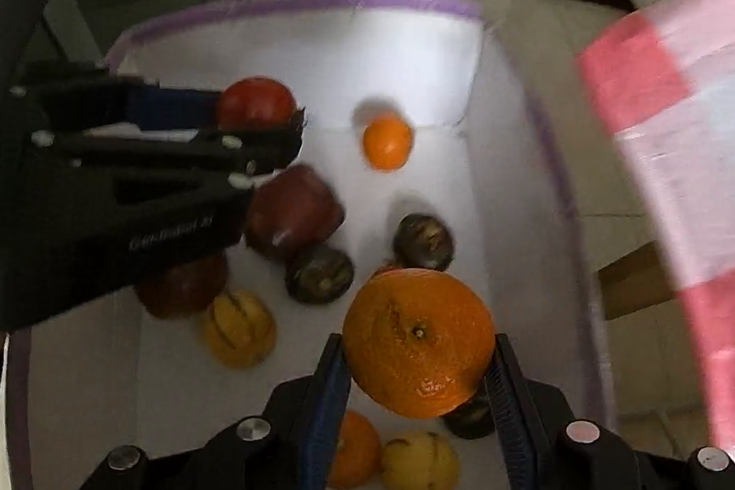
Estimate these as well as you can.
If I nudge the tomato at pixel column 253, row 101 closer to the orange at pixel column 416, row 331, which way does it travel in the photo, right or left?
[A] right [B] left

[A] right

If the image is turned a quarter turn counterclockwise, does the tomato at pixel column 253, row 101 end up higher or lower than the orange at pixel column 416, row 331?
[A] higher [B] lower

[B] lower

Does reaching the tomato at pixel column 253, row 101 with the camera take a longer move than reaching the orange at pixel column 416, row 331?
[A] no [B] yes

[B] yes

